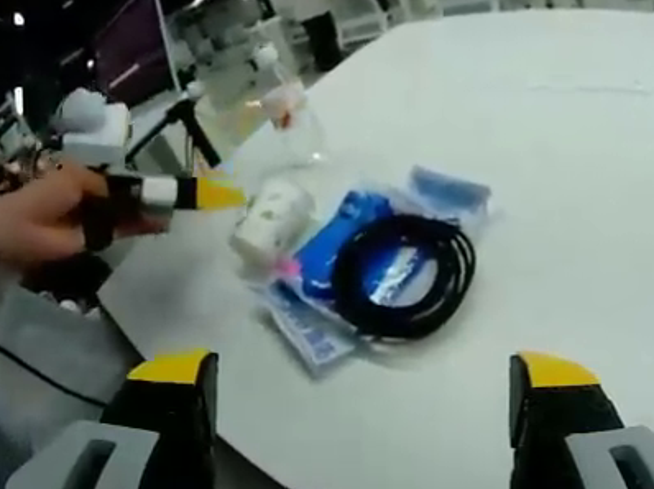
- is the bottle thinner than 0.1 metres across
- Yes
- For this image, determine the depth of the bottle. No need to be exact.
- 0.45 metres
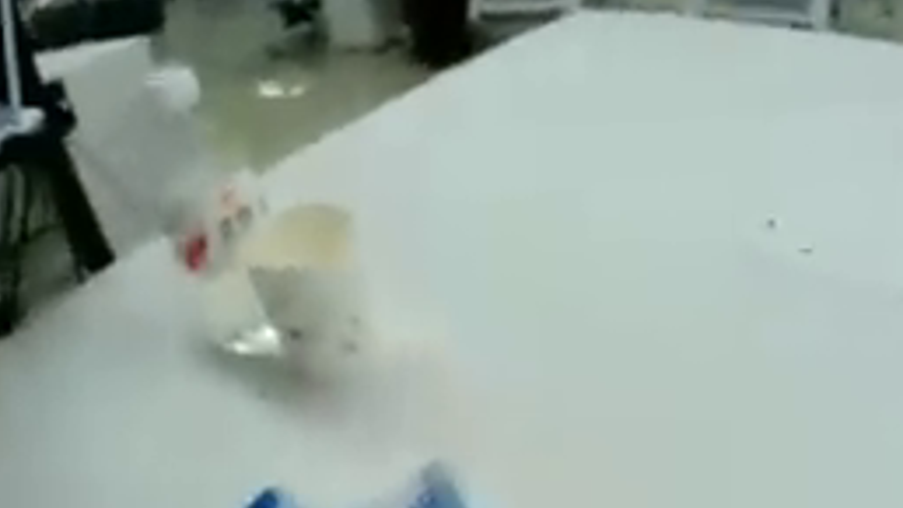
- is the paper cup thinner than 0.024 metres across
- No
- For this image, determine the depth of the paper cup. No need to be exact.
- 0.40 metres
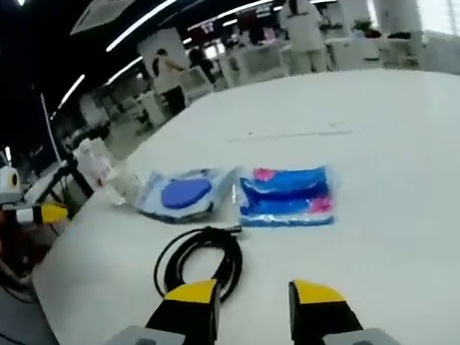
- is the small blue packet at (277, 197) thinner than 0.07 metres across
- No
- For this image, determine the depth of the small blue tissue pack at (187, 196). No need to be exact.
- 0.35 metres
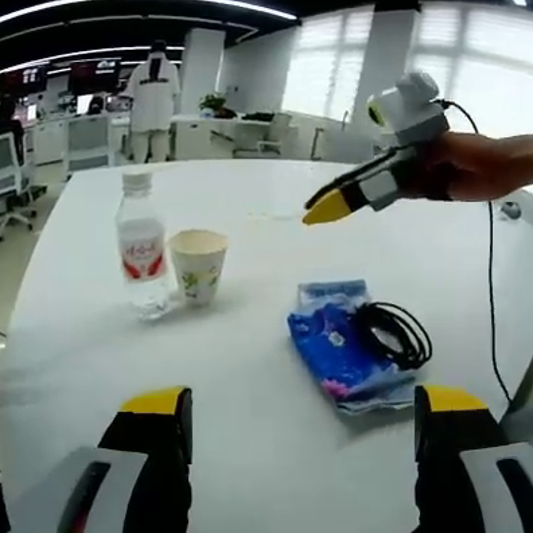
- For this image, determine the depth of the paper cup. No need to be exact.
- 0.31 metres
